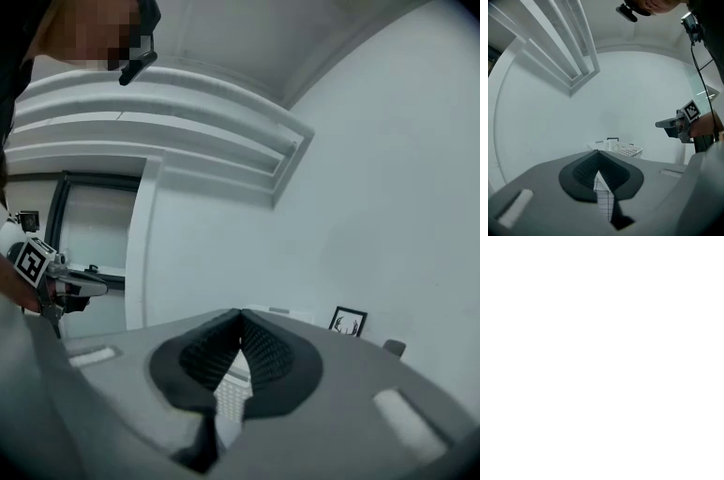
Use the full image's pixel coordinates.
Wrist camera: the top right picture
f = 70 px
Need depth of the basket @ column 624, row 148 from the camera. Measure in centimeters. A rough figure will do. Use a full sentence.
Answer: In this image, the depth of the basket @ column 624, row 148 is roughly 52 centimeters.
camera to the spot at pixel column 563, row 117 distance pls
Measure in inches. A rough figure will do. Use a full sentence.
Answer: Along the camera's viewing axis, the spot at pixel column 563, row 117 is 35 inches out.
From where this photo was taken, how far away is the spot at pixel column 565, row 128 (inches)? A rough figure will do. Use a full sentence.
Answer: From where the picture was taken, the spot at pixel column 565, row 128 is about 37 inches away.
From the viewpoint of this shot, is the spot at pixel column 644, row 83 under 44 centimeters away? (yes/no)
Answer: no
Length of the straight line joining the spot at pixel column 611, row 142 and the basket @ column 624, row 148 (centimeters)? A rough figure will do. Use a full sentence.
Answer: Between the spot at pixel column 611, row 142 and the basket @ column 624, row 148, the distance is 16 centimeters.
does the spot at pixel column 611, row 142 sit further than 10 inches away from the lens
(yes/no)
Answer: yes
